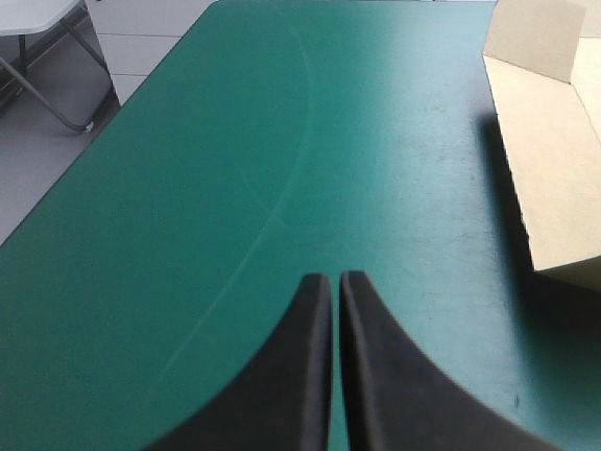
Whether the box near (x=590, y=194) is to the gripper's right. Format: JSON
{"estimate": true}

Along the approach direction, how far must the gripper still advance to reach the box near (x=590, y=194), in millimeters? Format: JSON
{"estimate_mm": 235}

